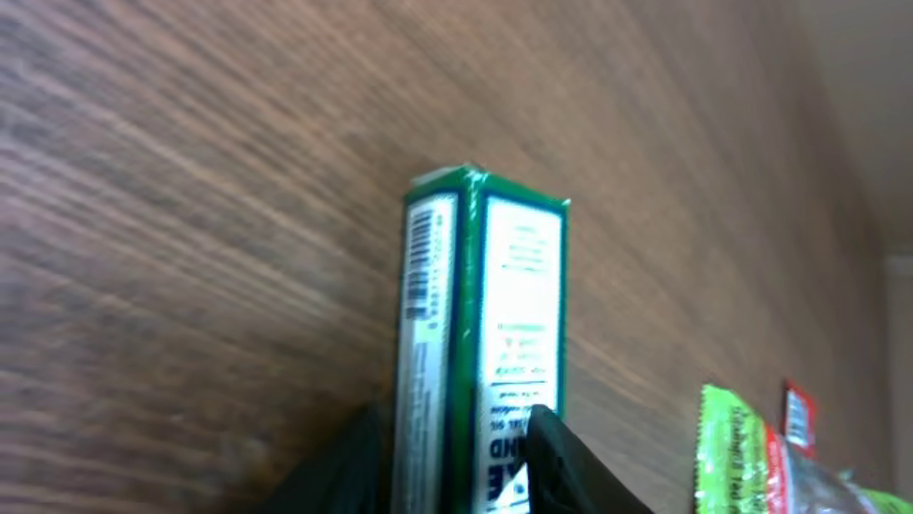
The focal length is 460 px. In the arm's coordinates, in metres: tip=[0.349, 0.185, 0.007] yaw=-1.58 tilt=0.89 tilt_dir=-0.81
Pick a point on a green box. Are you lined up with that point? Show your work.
Green box: pixel (500, 329)
Going straight down, the gripper lands at: (451, 425)
Offset right in the picture ≈ 0.004 m
Offset up in the picture ≈ 0.020 m
Picture right, in the arm's axes = (cos(yaw), sin(yaw)) = (cos(-1.58), sin(-1.58)) = (-0.009, -1.000)
Picture up, in the arm's axes = (-sin(yaw), cos(yaw)) = (1.000, -0.009)
Move = offset right · picture right + offset up · picture up = 0.004 · (-0.009, -1.000) + 0.020 · (1.000, -0.009) = (0.020, -0.004) m
Target = tip + move = (0.349, 0.185) + (0.020, -0.004) = (0.369, 0.181) m
Distance to move = √(0.020² + (-0.004)²) = 0.02040 m
Lined up (within 0.02 m)? 0.02040 ≥ 0.02, so no
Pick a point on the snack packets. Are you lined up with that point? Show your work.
Snack packets: pixel (735, 443)
Going straight down, the gripper lands at: (451, 425)
Offset right in the picture ≈ 0.177 m
Offset up in the picture ≈ -0.032 m
Picture right, in the arm's axes = (cos(yaw), sin(yaw)) = (cos(-1.58), sin(-1.58)) = (-0.009, -1.000)
Picture up, in the arm's axes = (-sin(yaw), cos(yaw)) = (1.000, -0.009)
Move = offset right · picture right + offset up · picture up = 0.177 · (-0.009, -1.000) + (-0.032) · (1.000, -0.009) = (-0.034, -0.177) m
Target = tip + move = (0.349, 0.185) + (-0.034, -0.177) = (0.315, 0.008) m
Distance to move = √((-0.034)² + (-0.177)²) = 0.180 m
Lined up (within 0.02 m)? 0.180 ≥ 0.02, so no
